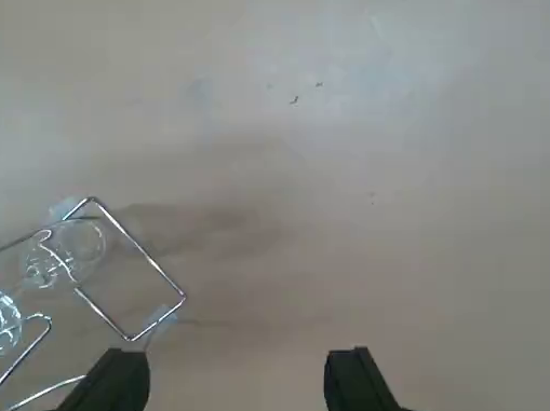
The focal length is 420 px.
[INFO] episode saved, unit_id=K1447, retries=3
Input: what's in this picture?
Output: A shiny bent-wire rack with clear plastic parts sits at the left on a plain beige-grey surface, with two dark gripper fingers at the bottom edge.
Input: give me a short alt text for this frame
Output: Wire rack on a plain surface
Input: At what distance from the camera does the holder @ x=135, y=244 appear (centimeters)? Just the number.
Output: 58.1
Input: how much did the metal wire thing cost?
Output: Can't tell from the photo
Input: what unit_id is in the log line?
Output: K1447
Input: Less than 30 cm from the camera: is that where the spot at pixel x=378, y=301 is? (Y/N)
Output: N.
